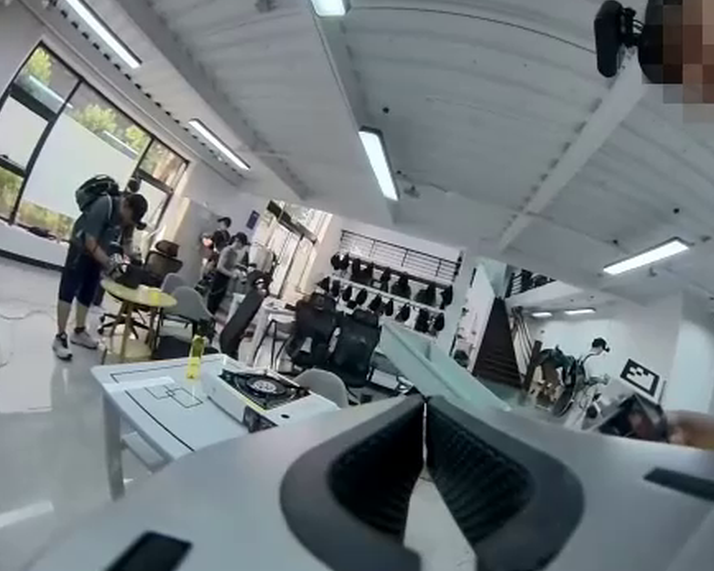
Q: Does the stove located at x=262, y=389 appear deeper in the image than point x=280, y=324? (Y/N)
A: N.
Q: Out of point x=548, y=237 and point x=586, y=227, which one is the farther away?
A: I think point x=548, y=237.
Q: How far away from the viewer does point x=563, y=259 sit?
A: Estimated at 10.1 ft.
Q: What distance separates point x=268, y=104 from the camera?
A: 8.4 ft.
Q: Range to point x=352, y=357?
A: That's 9.6 ft.
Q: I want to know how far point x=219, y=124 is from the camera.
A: Approximately 10.3 ft.
